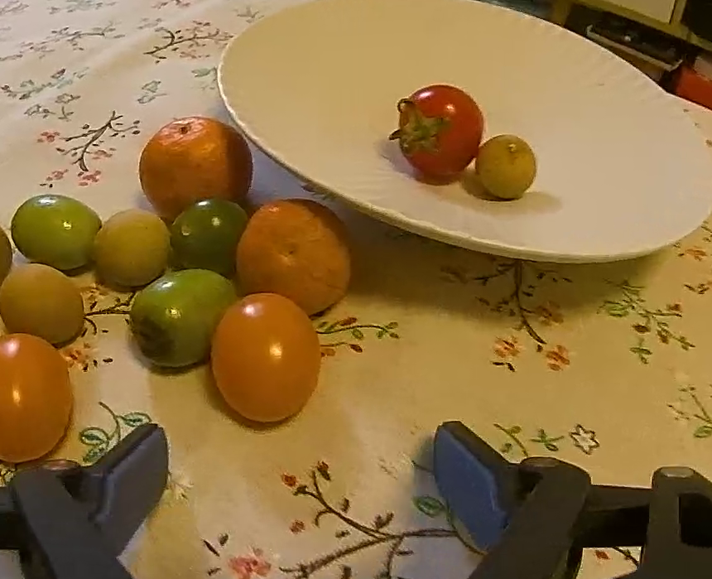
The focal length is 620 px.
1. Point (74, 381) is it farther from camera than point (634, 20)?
No
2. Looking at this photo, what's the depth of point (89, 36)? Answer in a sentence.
Measured from the camera, point (89, 36) is 34.8 cm away.
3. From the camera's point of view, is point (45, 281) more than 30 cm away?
No
